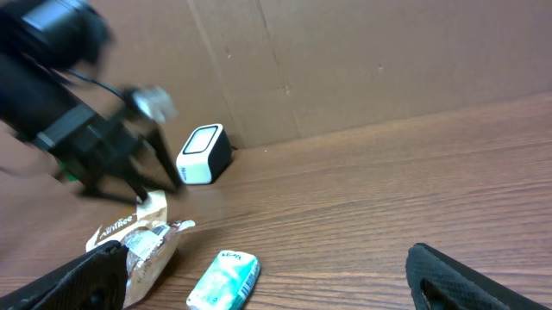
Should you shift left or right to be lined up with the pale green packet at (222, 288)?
Left.
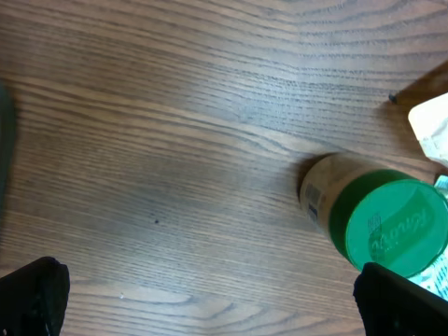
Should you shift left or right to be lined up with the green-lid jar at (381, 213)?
Right.
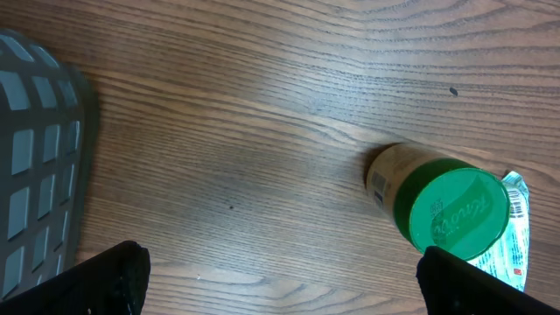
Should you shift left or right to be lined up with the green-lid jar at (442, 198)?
Right.
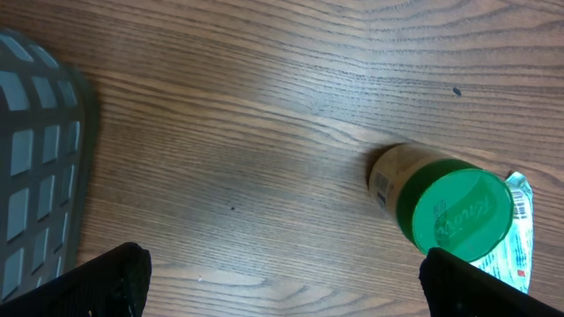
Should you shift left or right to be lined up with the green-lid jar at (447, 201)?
Right.
